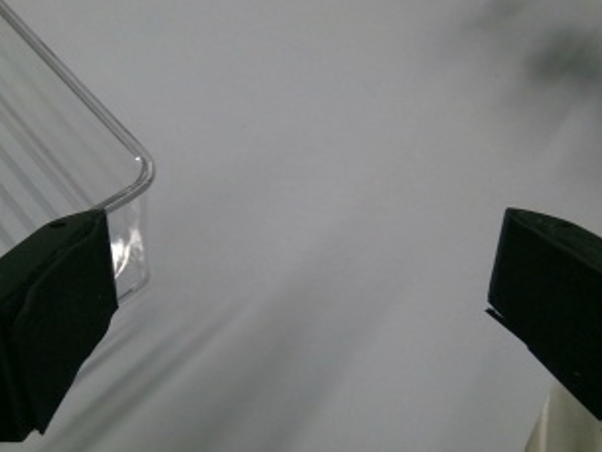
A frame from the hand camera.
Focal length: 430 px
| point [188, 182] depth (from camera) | 21 cm |
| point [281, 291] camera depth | 19 cm |
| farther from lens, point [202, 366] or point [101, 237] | point [202, 366] |
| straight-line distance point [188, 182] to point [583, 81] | 33 cm |
